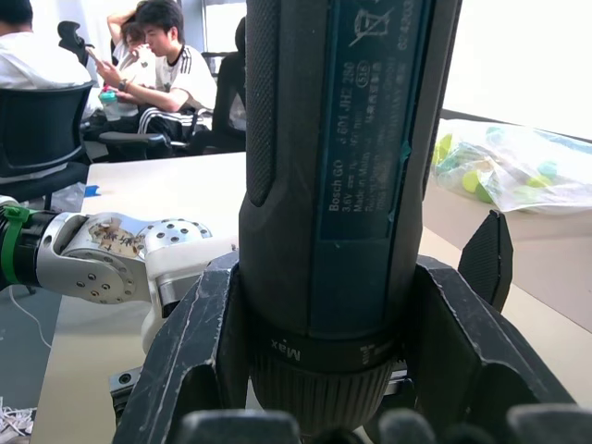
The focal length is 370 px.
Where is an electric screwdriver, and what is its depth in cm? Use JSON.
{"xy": [346, 76], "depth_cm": 5.5}
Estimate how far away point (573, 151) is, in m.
0.593
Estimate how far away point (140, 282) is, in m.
0.259
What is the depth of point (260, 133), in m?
0.062
